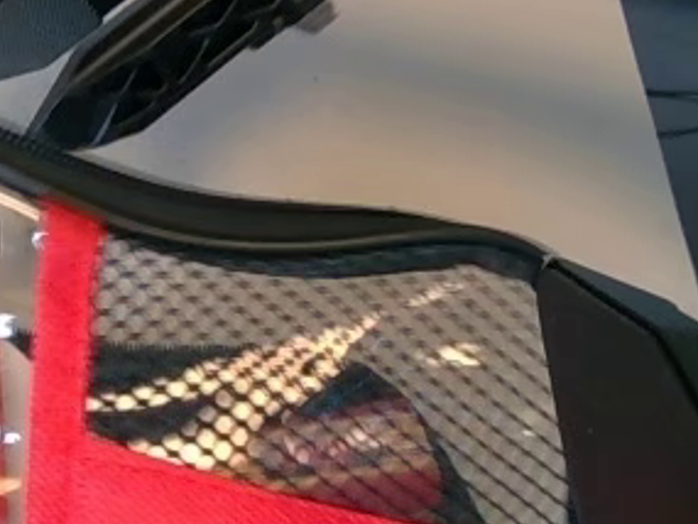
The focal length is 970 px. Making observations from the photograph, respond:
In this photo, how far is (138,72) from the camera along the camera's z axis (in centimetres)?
25.1

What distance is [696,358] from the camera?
0.342ft

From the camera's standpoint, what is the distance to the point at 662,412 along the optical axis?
103 mm

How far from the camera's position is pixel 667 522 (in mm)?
100

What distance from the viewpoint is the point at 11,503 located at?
0.802 ft

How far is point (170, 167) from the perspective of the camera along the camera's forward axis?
38.1 cm

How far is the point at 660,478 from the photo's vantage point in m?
0.102
